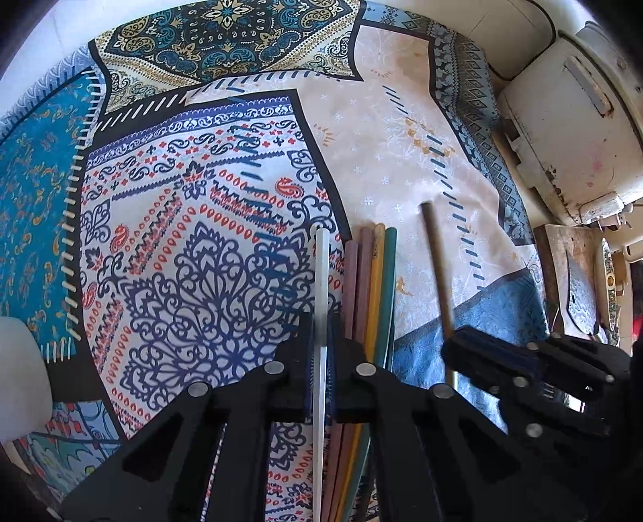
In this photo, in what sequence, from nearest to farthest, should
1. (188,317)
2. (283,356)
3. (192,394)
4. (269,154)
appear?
1. (192,394)
2. (283,356)
3. (188,317)
4. (269,154)

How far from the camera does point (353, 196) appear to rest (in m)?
0.149

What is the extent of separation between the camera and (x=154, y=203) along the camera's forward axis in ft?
0.387

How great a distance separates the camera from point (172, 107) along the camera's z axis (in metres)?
0.134

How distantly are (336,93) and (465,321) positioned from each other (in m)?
0.202

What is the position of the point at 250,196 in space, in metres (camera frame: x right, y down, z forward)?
(-0.041, -0.036, 0.135)

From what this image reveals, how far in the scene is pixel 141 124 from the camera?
0.125m

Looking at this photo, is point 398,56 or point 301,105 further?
point 398,56

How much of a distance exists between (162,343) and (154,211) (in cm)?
7.4

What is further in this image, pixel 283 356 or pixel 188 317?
pixel 188 317

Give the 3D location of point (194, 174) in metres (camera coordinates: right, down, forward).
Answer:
(-0.076, -0.050, 0.127)

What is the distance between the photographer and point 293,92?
0.157 meters

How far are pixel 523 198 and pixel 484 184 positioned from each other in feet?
0.349

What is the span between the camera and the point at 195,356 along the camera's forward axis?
0.354 feet

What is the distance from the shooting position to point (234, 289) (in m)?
0.121

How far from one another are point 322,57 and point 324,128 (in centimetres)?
10.6

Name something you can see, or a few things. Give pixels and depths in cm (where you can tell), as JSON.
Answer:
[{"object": "white chopstick", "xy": [321, 281], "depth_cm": 12.7}, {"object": "patterned cloth", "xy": [181, 240], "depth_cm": 11.9}, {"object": "white cup", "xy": [20, 377]}]

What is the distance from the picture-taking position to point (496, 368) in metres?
0.086
